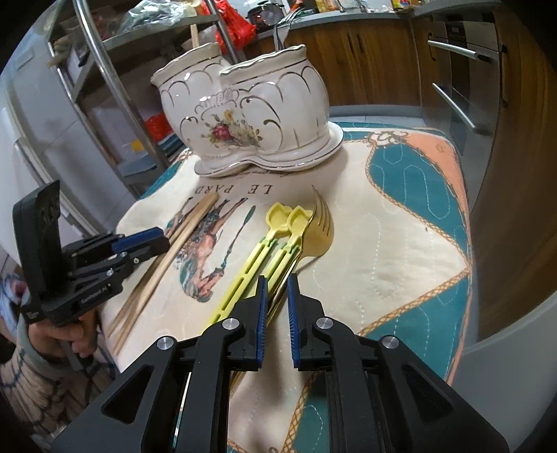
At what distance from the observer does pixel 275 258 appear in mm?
142

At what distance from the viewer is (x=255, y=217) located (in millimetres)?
186

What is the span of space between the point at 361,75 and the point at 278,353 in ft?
5.168

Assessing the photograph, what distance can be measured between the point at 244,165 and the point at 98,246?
18.7 cm

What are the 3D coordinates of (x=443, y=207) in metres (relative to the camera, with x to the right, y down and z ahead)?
(0.124, -0.017, 0.126)

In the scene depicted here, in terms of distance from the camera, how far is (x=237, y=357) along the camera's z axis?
0.064 m

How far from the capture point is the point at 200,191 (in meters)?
0.249

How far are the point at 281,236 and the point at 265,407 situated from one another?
0.386ft

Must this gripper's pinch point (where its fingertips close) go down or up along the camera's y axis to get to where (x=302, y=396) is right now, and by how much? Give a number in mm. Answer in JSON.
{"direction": "down", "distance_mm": 49}

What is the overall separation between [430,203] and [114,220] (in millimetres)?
958

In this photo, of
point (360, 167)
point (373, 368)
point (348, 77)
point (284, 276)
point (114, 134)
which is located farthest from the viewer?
point (348, 77)

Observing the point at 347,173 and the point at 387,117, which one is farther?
the point at 387,117

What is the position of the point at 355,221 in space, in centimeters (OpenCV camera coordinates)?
(5.6, -0.7, 14.9)

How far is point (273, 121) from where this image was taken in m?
0.153

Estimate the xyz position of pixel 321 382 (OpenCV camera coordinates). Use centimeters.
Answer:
(2.2, 7.8, 8.8)

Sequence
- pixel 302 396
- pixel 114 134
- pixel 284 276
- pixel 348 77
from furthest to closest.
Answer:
pixel 348 77 > pixel 114 134 > pixel 284 276 > pixel 302 396

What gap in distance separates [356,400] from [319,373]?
57 mm

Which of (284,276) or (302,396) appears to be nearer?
(302,396)

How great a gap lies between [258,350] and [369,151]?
8.10 inches

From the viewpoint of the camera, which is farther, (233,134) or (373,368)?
(233,134)

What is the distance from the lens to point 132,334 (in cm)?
14.0

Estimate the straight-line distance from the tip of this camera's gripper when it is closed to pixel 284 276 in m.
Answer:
0.010

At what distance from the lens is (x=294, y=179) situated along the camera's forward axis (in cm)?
20.4

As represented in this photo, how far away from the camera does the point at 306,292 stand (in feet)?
0.413

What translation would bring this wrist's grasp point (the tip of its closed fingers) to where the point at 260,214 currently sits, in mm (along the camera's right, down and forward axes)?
(-17, -50, 57)

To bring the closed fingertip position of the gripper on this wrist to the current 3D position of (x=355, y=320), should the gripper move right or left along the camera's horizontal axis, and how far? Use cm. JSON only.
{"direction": "right", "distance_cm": 4.0}

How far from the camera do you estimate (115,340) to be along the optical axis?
0.458 ft
